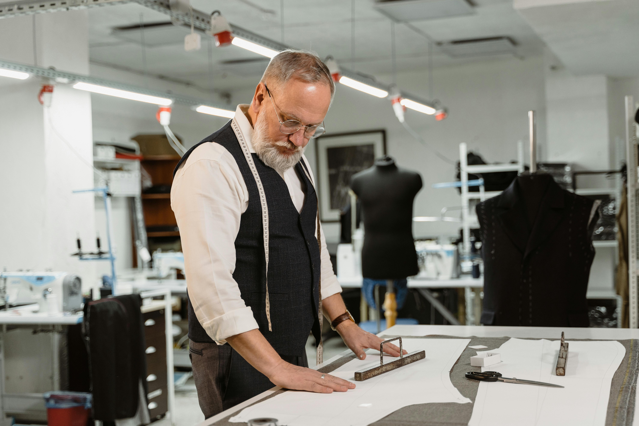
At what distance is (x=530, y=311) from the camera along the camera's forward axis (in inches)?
91.0

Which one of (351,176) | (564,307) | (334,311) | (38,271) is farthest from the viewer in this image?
(351,176)

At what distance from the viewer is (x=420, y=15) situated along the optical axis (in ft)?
17.5

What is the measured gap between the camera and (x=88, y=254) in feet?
13.1

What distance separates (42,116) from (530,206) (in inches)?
135

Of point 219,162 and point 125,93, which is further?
point 125,93

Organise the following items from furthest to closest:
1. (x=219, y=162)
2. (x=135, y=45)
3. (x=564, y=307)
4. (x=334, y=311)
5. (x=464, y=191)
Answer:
(x=135, y=45)
(x=464, y=191)
(x=564, y=307)
(x=334, y=311)
(x=219, y=162)

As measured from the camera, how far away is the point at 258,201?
151cm

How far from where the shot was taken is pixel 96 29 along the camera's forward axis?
566cm

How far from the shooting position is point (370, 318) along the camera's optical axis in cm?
605

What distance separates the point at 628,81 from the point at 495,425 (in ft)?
20.4

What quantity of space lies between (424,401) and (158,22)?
200 inches

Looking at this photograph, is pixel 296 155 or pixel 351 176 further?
pixel 351 176

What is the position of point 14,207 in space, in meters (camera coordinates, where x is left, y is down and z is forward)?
(2.12, -0.04, 4.24)

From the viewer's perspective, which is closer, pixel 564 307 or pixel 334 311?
pixel 334 311

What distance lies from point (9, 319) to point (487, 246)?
2.85 meters

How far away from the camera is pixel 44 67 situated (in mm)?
4199

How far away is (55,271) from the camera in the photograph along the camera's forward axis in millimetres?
4316

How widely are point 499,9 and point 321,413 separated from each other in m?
4.97

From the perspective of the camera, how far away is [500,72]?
24.7 feet

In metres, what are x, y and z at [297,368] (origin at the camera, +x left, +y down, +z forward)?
(0.05, 0.34, 1.34)

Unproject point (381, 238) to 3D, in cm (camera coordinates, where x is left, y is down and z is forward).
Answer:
(-45, 19, 439)

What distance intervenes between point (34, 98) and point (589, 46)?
13.5 feet
